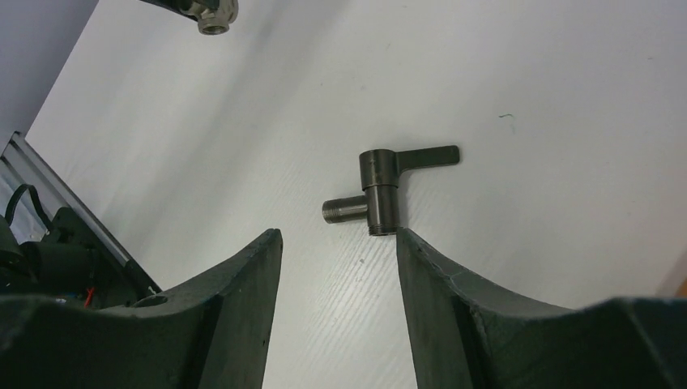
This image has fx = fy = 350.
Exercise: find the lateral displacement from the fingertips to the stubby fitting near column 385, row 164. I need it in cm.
right 3.5
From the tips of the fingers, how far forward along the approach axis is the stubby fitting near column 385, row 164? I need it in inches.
4.2
